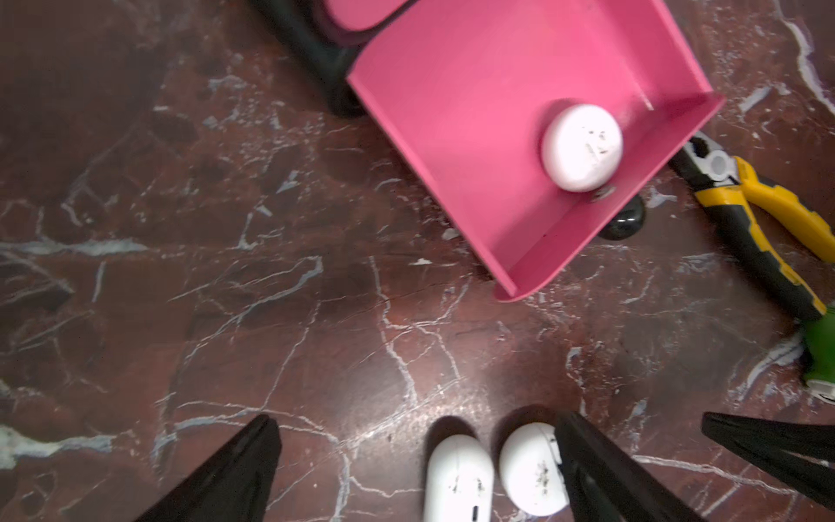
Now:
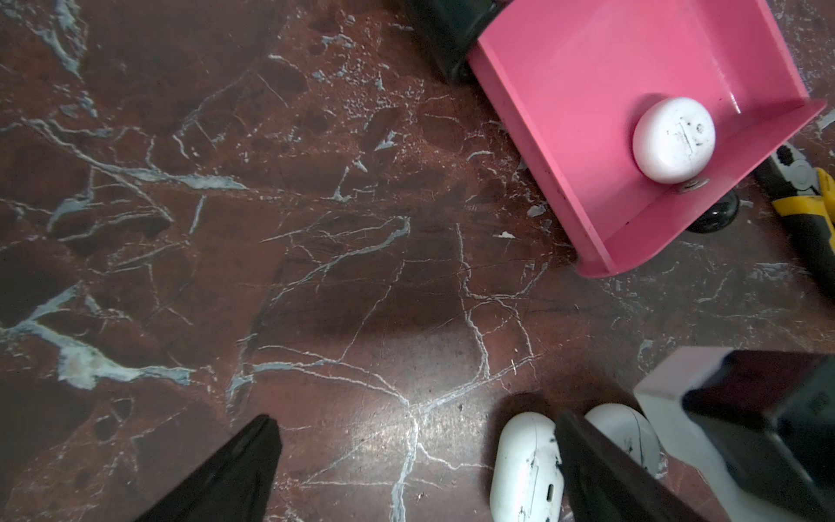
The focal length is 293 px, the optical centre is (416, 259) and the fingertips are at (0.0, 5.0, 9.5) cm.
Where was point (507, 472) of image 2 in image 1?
[433, 499]
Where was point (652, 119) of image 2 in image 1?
[557, 130]
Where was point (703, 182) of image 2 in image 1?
[610, 191]
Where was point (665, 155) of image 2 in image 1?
[571, 166]
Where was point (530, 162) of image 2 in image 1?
[430, 190]
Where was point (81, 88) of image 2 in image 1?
out of view
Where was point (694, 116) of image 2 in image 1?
[596, 124]
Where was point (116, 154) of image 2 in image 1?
[4, 231]
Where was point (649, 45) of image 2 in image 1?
[553, 49]
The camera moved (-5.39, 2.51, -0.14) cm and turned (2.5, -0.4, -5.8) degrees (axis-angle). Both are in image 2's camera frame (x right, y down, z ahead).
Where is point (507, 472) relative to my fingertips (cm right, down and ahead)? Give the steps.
Same point in image 1: (433, 499)
Lens distortion: small
With the camera's turn undone = (433, 499) rotated by (-2.5, 0.4, 5.8) degrees = (410, 522)
Shift in x = 410 − 507 = -97 px
Pixels from centre = 410 − 416 = -6 px
Depth = (focal length × move right − pixels from centre × move ahead) ÷ shift = (293 × (-5.39) − (-6) × (-0.14)) ÷ (-97) = (-1579.27 − 0.84) ÷ (-97) = -1580.11 ÷ (-97) = 16.3 cm
Right of the camera ≈ 5.0 cm
Down from the camera ≈ 11.1 cm
From the fingertips = (right, down, depth) − fingertips = (5.0, 11.1, 16.3) − (0.0, 5.0, 9.5) = (5.0, 6.1, 6.8) cm
If I closed now, would that point be between the fingertips? no
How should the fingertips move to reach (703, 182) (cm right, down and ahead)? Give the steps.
Same point in image 1: (610, 191)
Lens distortion: small
With the camera's turn undone = (610, 191) rotated by (-2.5, 0.4, 5.8) degrees = (617, 224)
Shift in x = 617 − 703 = -86 px
Pixels from centre = 617 − 416 = 201 px
Depth = (focal length × move right − pixels from centre × move ahead) ÷ shift = (293 × (-5.39) − 201 × (-0.14)) ÷ (-86) = (-1579.27 − (-28.14)) ÷ (-86) = -1551.13 ÷ (-86) = 18.0 cm
Right of the camera ≈ 17.7 cm
Down from the camera ≈ -4.4 cm
From the fingertips = (right, down, depth) − fingertips = (17.7, -4.4, 18.0) − (0.0, 5.0, 9.5) = (17.7, -9.4, 8.5) cm
If I closed now, would that point be between the fingertips? no
